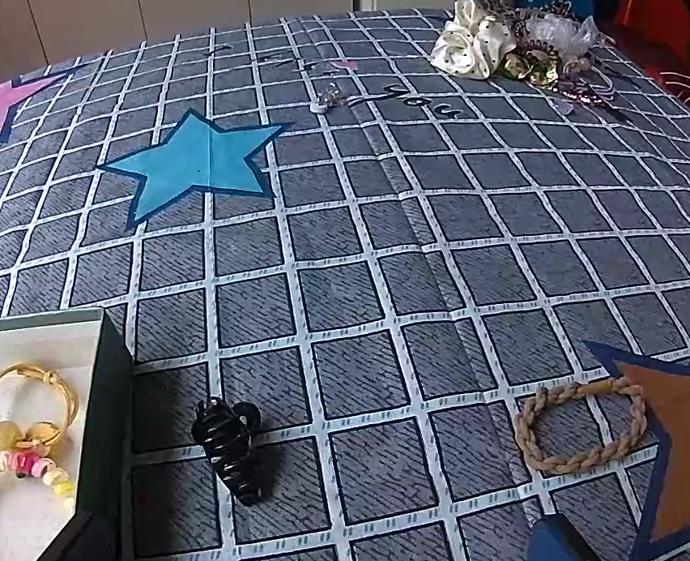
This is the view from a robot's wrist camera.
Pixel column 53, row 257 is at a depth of 25.0 cm.
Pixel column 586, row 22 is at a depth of 42.1 cm.
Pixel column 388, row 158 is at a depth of 30.9 cm.
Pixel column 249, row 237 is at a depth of 25.6 cm.
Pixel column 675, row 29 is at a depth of 134.1 cm.
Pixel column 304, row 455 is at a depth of 17.7 cm.
